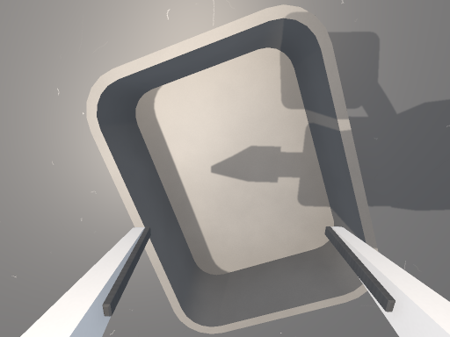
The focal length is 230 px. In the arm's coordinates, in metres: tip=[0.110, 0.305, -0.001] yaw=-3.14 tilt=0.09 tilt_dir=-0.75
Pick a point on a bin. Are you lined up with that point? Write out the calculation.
Bin: at (238, 168)
Where the gripper would land: (236, 180)
Error right in the image ≈ 0.001 m
Error up in the image ≈ 0.010 m
Image right, in the arm's axes = (cos(yaw), sin(yaw)) = (cos(-3.14), sin(-3.14)) = (-1.000, -0.002)
Image up, in the arm's axes = (-sin(yaw), cos(yaw)) = (0.002, -1.000)
Move = error right × image right + error up × image up = 0.001 × (-1.000, -0.002) + 0.010 × (0.002, -1.000) = (-0.001, -0.010) m
New position = tip + move = (0.110, 0.305) + (-0.001, -0.010) = (0.109, 0.295) m
Length of the move = √((-0.001)² + (-0.010)²) = 0.010 m
Lined up (within 0.02 m)? 0.010 < 0.02, so yes
